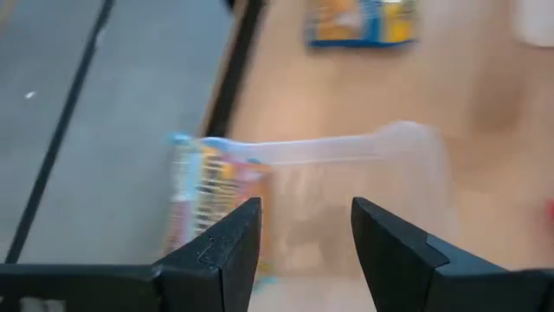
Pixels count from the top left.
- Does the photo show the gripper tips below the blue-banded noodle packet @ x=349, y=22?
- Yes
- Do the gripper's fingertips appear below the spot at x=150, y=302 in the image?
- No
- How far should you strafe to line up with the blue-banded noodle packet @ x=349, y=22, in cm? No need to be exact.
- 6 cm to the right
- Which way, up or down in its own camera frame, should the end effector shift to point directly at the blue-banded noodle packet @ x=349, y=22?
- Up
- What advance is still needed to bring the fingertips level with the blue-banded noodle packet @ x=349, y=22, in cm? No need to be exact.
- Roughly 22 cm
